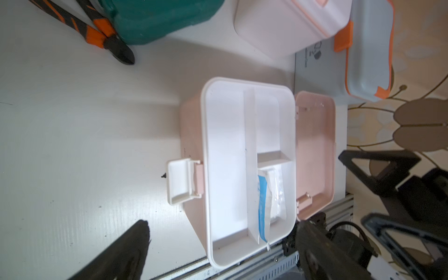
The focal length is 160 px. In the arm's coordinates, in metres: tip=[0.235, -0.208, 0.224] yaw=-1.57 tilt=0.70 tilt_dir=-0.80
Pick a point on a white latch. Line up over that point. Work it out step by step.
White latch: pixel (184, 170)
Going straight down, the gripper lands at: (179, 186)
Gap right in the image ≈ 0.006 m
Gap up in the image ≈ 0.017 m
Image right, in the arm's axes = (cos(yaw), sin(yaw)) = (cos(-1.57), sin(-1.57)) = (0.001, -1.000)
Image up, in the arm's axes = (-sin(yaw), cos(yaw)) = (1.000, 0.001)
Move = gap right × image right + gap up × image up = 0.006 × (0.001, -1.000) + 0.017 × (1.000, 0.001) = (0.017, -0.006) m
Goal = tip + move = (0.235, -0.208) + (0.017, -0.006) = (0.252, -0.214) m
Length of the move = √(0.017² + (-0.006)²) = 0.018 m
Already lined up (within 0.02 m)? 0.018 < 0.02, so yes
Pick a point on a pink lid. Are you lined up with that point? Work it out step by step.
Pink lid: pixel (315, 106)
Going straight down, the gripper lands at: (179, 186)
Gap right in the image ≈ 0.279 m
Gap up in the image ≈ 0.113 m
Image right, in the arm's axes = (cos(yaw), sin(yaw)) = (cos(-1.57), sin(-1.57)) = (0.001, -1.000)
Image up, in the arm's axes = (-sin(yaw), cos(yaw)) = (1.000, 0.001)
Move = gap right × image right + gap up × image up = 0.279 × (0.001, -1.000) + 0.113 × (1.000, 0.001) = (0.113, -0.279) m
Goal = tip + move = (0.235, -0.208) + (0.113, -0.279) = (0.348, -0.487) m
Length of the move = √(0.113² + (-0.279)²) = 0.301 m
Lined up (within 0.02 m)? 0.301 ≥ 0.02, so no
